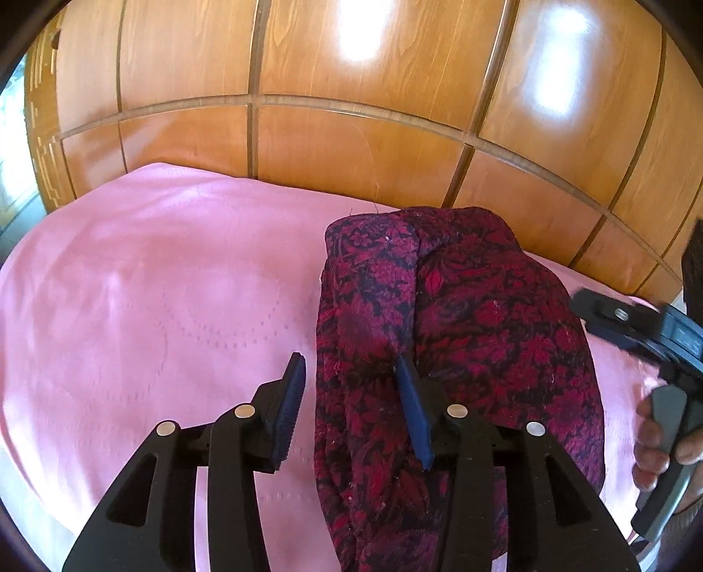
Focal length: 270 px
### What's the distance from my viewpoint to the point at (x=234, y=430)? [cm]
7

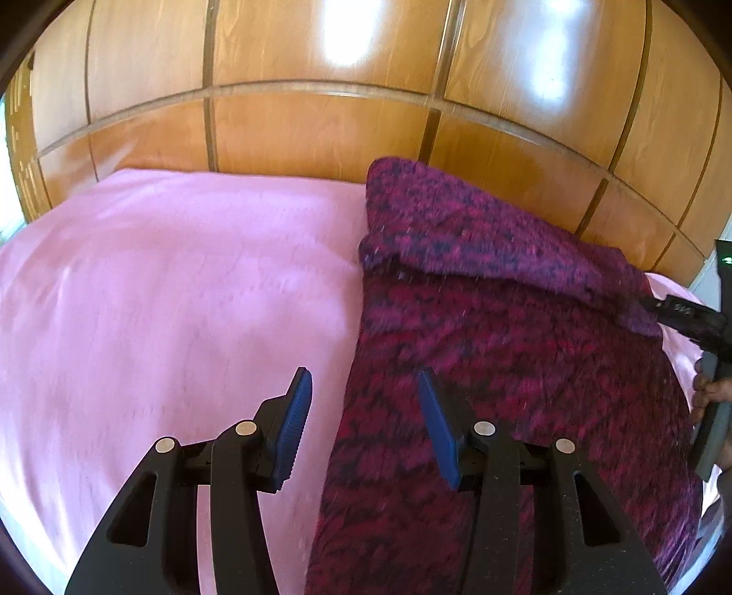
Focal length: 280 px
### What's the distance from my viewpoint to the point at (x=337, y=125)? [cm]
37

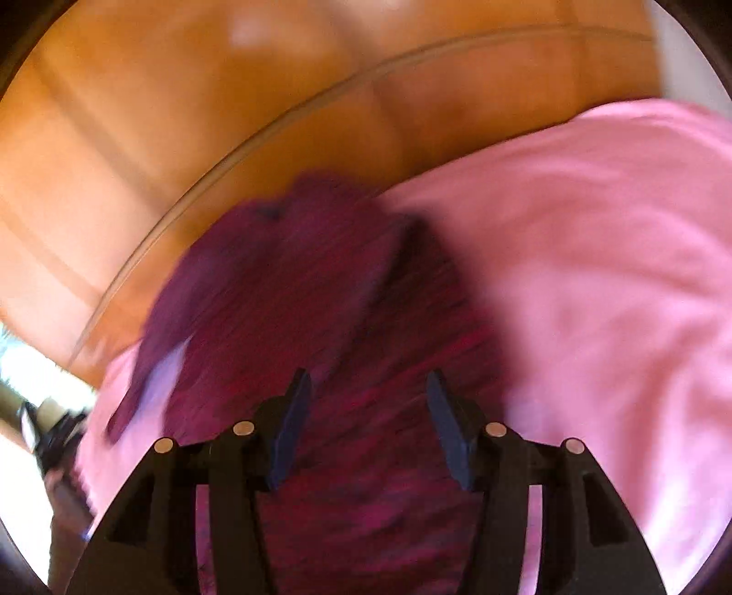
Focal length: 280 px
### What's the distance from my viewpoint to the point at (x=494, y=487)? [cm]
5

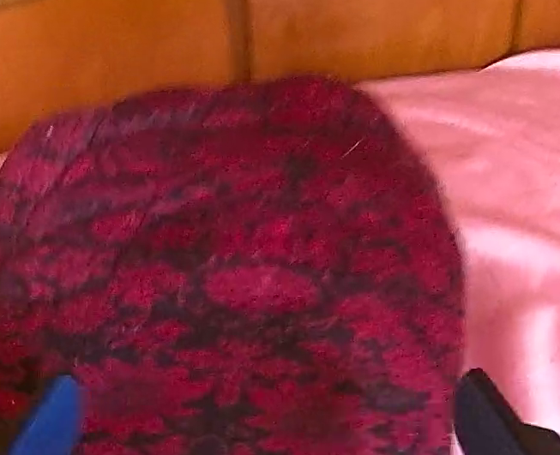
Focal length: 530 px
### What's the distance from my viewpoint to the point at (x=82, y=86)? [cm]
51

